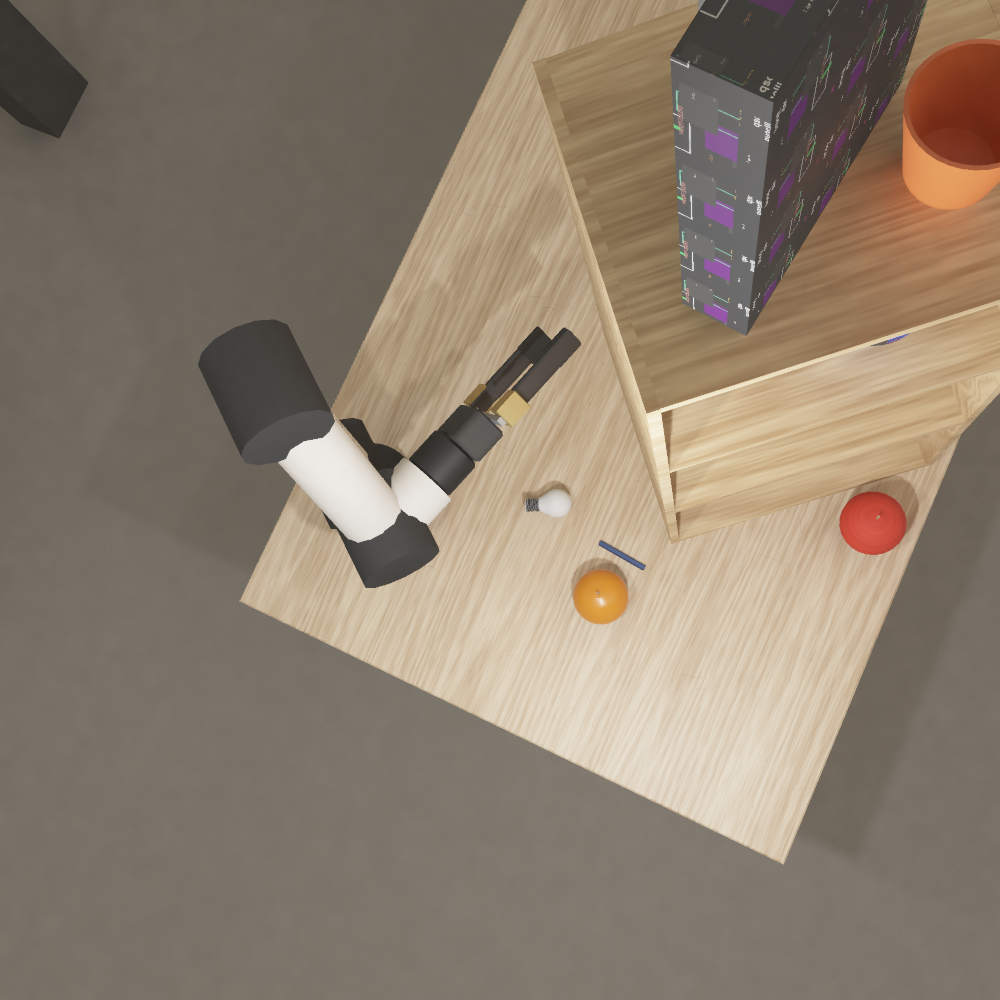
<question>The cup seen at 953,125 and the bulb seen at 550,503: how much farther off is the second one? In m, please. A rough figure will do. Reply in plain English.</question>
<answer>Taking the cup seen at 953,125 as the reference, the bulb seen at 550,503 is farther away by 0.6 meters.</answer>
<question>Pixel 963,392 and pixel 419,997: how much farther off is the second one? In m, please. A rough figure will do. Reply in plain English.</question>
<answer>Taking pixel 963,392 as the reference, pixel 419,997 is farther away by 1.0 meters.</answer>
<question>farther from camera: the box seen at 772,132 or pixel 617,580? Reply in plain English.</question>
<answer>Out of the box seen at 772,132 and pixel 617,580, the one further from the camera is pixel 617,580.</answer>
<question>Pixel 87,957 nearer to the lens than pixel 815,494?</question>
<answer>nope</answer>
<question>The cup seen at 953,125 is how far from the box seen at 772,132? In m, please. A rough figure will do. Reply in plain English.</question>
<answer>The distance separating the box seen at 772,132 and the cup seen at 953,125 is roughly 0.3 meters.</answer>
<question>Guess how far pixel 856,513 is from the lens. In m, please. A rough figure will do. Reply in plain English.</question>
<answer>Pixel 856,513 is at a depth of 1.2 meters.</answer>
<question>Estimate how far from the lens pixel 401,665 is. In m, please. A rough figure will do. Reply in plain English.</question>
<answer>Looking through the camera, pixel 401,665 is about 1.3 meters away.</answer>
